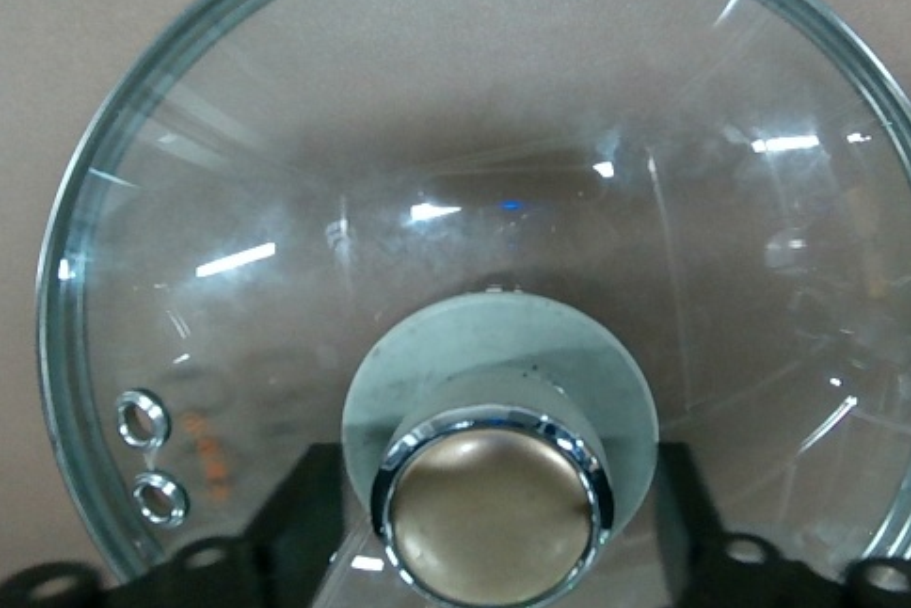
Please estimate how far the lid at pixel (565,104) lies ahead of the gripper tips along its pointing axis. I'd say 2.3 cm.
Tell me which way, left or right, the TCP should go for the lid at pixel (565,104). For the lid at pixel (565,104), it's right.
